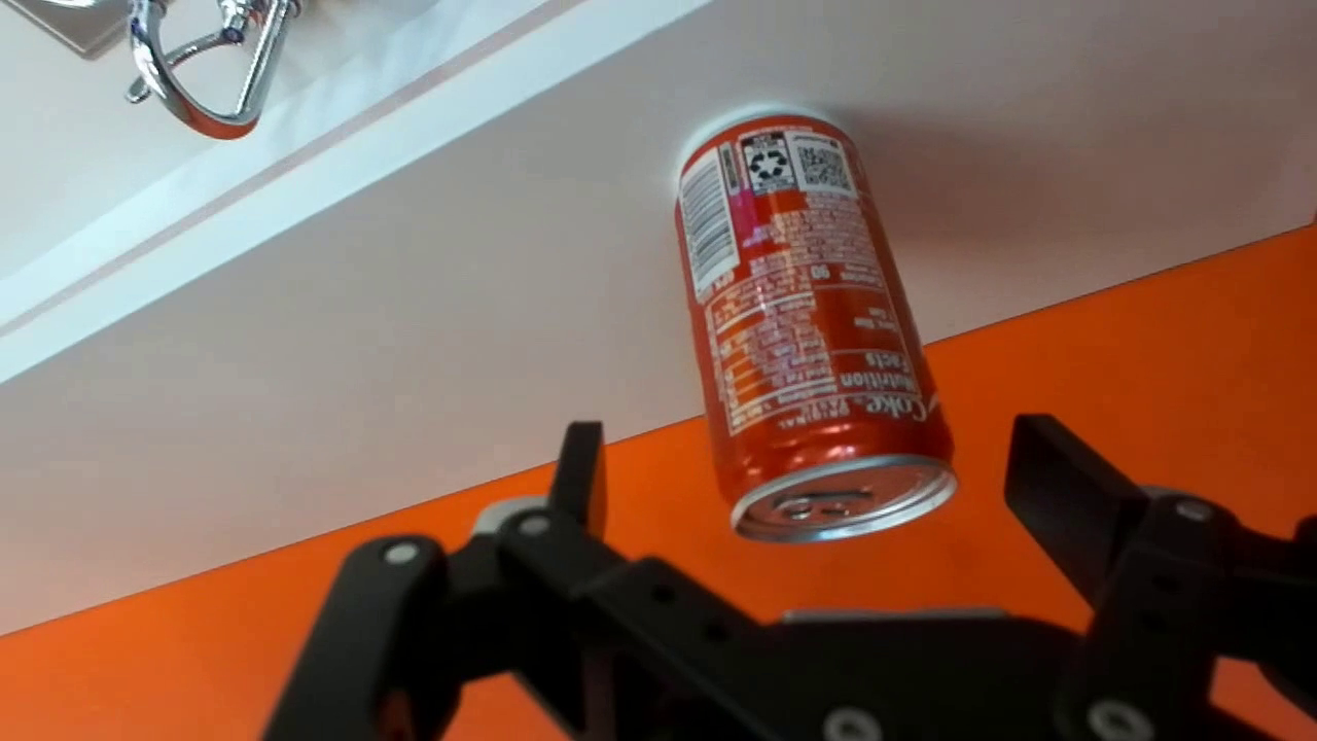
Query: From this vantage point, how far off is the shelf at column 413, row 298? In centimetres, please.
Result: Approximately 26.4 cm.
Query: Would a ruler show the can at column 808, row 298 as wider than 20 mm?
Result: Yes
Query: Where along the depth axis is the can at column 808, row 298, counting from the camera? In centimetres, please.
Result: Its depth is about 17.0 cm.
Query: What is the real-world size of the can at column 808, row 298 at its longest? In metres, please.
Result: It's 0.113 m long.
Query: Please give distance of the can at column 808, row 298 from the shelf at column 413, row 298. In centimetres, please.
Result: Around 15.3 cm, point to point.
